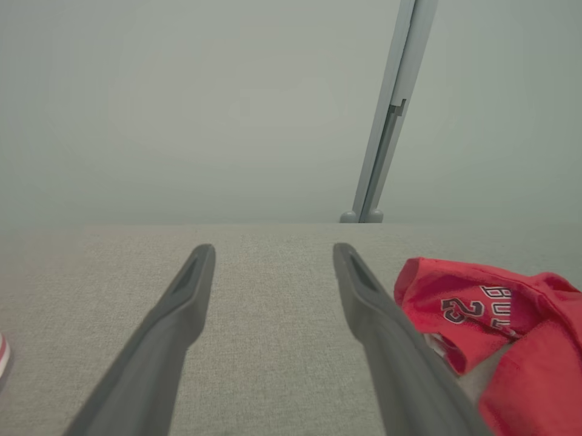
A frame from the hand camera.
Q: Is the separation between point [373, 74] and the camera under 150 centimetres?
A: Yes.
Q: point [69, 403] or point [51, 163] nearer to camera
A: Point [69, 403].
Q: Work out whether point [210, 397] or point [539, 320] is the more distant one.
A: Point [539, 320].
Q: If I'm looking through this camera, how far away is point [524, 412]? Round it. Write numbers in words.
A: Sixteen centimetres.
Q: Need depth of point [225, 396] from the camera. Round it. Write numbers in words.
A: Nineteen centimetres.
